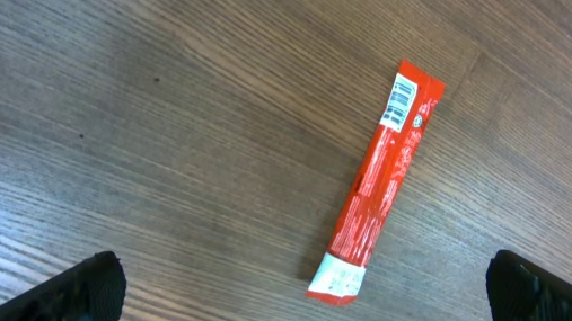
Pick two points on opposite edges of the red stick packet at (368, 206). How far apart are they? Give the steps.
Actual span ≈ 15.3 cm
Edge pixels: (329, 303), (423, 73)
Span in the image = √((423 - 329)² + (303 - 73)²) = 248 px
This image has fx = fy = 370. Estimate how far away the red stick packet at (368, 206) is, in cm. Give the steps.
Depth = focal length · actual span / span in the image = 370 · 15.3 / 248 = 22.8 cm
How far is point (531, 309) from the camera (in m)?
0.08
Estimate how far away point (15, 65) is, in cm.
16.9
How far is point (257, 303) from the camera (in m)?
0.22
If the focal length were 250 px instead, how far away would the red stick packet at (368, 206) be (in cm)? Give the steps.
Depth = focal length · actual span / span in the image = 250 · 15.3 / 248 = 15.4 cm
